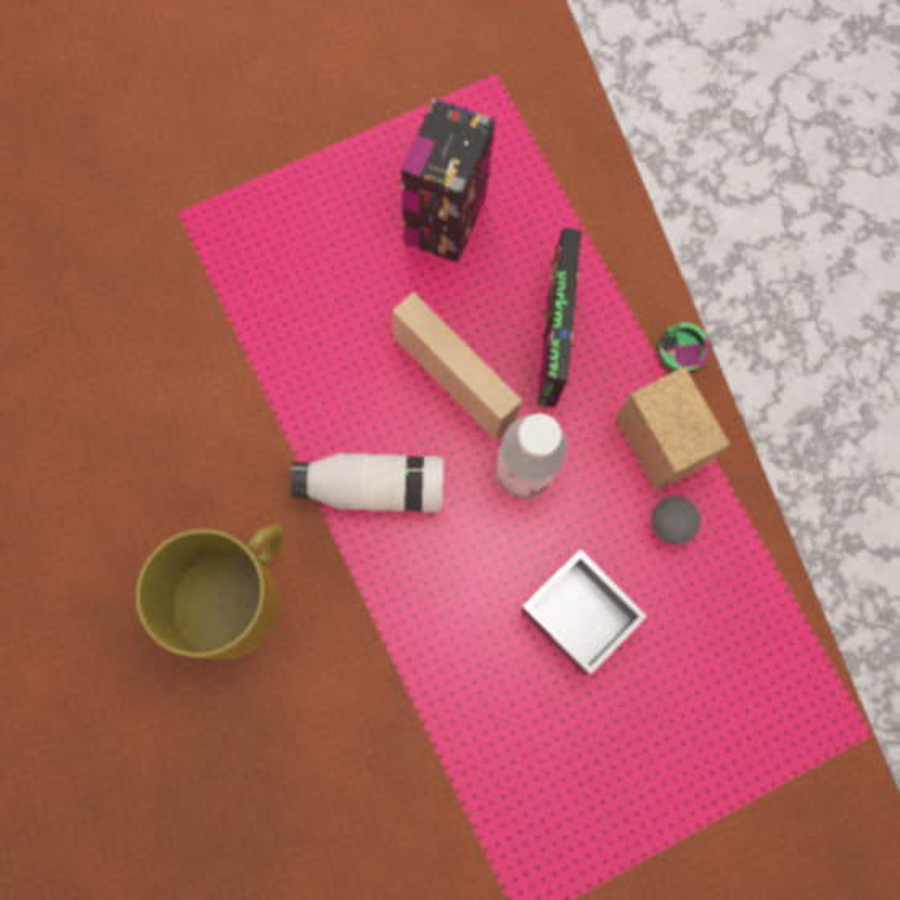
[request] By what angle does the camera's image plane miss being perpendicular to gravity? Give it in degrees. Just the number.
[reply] 14
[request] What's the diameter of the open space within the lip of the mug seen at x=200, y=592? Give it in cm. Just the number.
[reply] 8.5
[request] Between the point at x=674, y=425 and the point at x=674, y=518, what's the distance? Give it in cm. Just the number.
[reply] 7.6
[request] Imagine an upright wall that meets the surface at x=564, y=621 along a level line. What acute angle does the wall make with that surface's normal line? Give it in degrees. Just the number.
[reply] 0
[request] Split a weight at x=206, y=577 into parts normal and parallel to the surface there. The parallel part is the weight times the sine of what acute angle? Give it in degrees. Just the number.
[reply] 0
